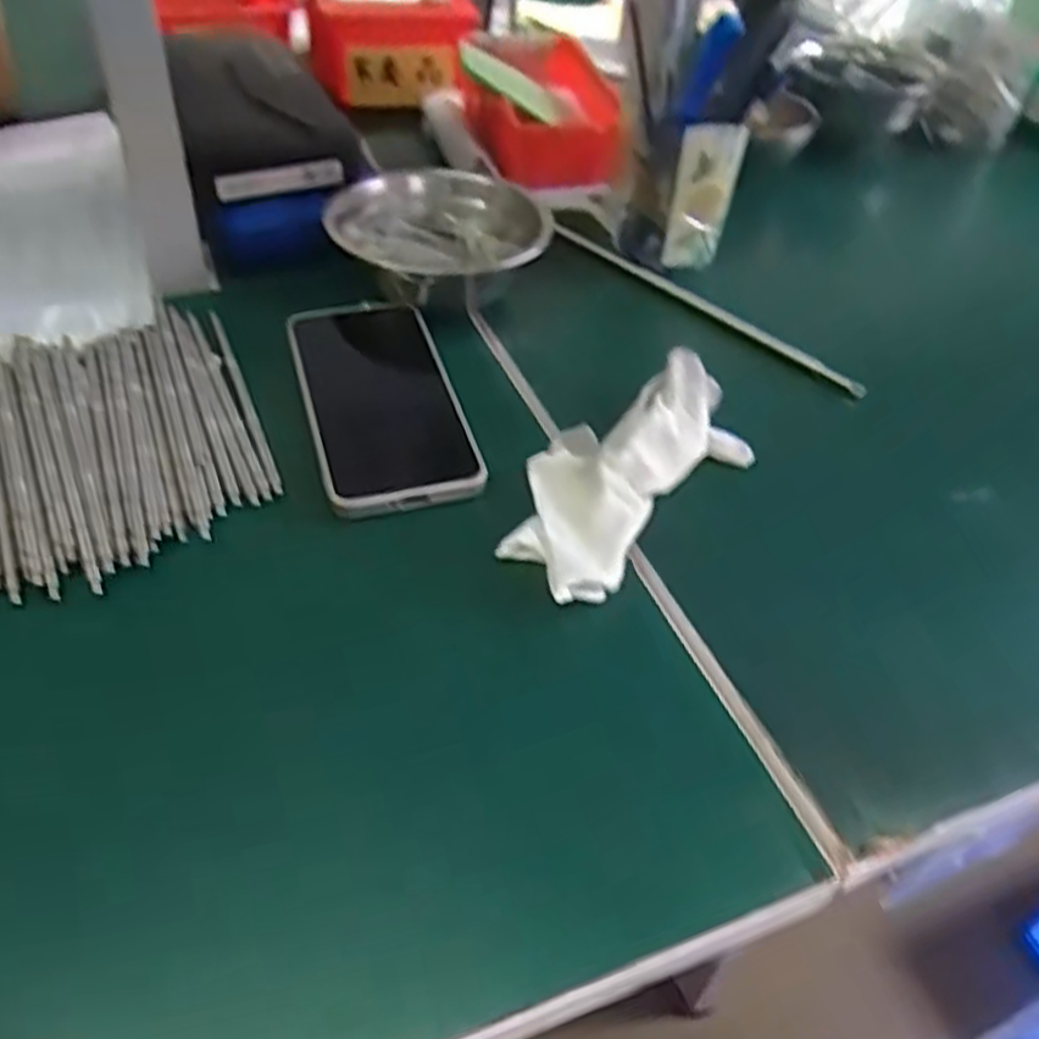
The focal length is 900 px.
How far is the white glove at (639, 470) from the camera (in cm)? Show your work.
Endpoints: (497, 557), (703, 364)
Physical size ≈ 13.9 cm
Size in pixels = √((703 - 497)² + (557 - 364)²) = 282 px
Depth = focal length × physical size / size in pixels = 900 × 13.9 / 282 = 44.4 cm
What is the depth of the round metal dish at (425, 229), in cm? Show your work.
Endpoints: (322, 222), (552, 222)
Physical size ≈ 14.0 cm
Size in pixels = 552 - 322 = 230 px
Depth = focal length × physical size / size in pixels = 900 × 14.0 / 230 = 54.8 cm
